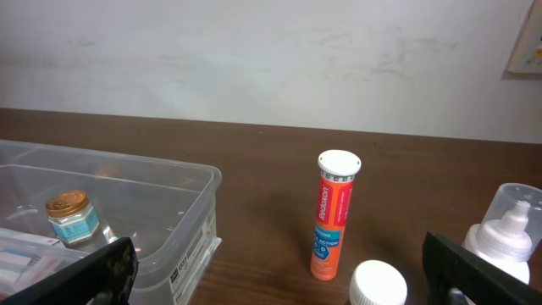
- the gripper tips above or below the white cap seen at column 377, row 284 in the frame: above
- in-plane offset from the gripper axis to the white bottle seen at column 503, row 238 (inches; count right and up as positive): (6.1, -2.2)
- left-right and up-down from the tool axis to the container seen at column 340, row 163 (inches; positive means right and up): (2.2, -1.1)
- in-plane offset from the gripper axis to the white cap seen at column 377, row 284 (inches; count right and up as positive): (2.4, -2.3)
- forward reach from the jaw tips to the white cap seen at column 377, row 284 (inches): 1.4
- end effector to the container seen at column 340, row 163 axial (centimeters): 12.5
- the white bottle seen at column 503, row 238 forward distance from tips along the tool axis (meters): 0.070
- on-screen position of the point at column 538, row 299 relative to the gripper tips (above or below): below
